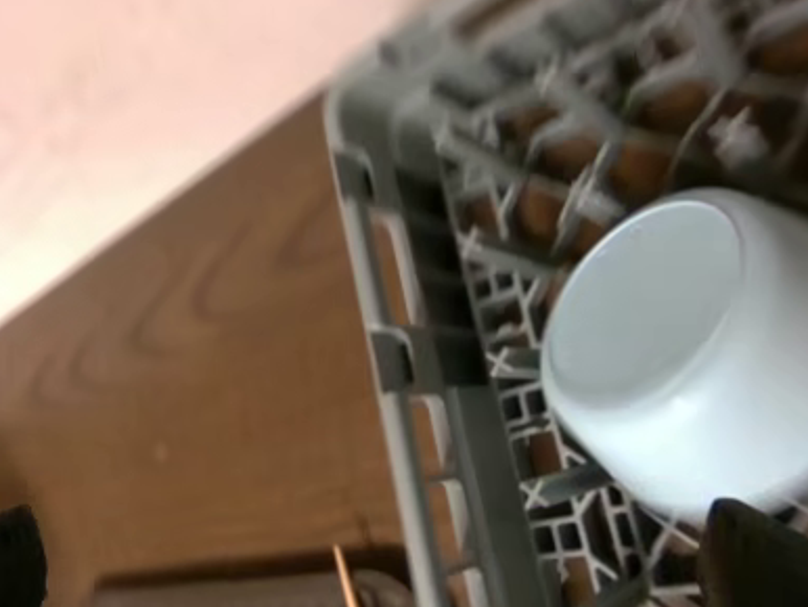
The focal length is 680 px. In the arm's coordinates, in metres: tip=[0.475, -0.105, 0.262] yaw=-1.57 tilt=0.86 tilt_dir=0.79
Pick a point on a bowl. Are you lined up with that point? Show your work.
Bowl: at (723, 358)
Spot straight below the gripper: (674, 474)
Offset right in the image ~ 0.019 m
Offset up in the image ~ 0.036 m
Image right, in the arm's axes = (cos(yaw), sin(yaw)) = (cos(-1.57), sin(-1.57)) = (0.001, -1.000)
Image up, in the arm's axes = (-sin(yaw), cos(yaw)) = (1.000, 0.001)
Move = offset right * image right + offset up * image up = 0.019 * (0.001, -1.000) + 0.036 * (1.000, 0.001) = (0.036, -0.019) m
New position = tip + move = (0.475, -0.105) + (0.036, -0.019) = (0.511, -0.124) m
Length of the move = sqrt(0.036**2 + (-0.019)**2) = 0.041 m
Lined up (within 0.02 m)? 0.041 >= 0.02, so no
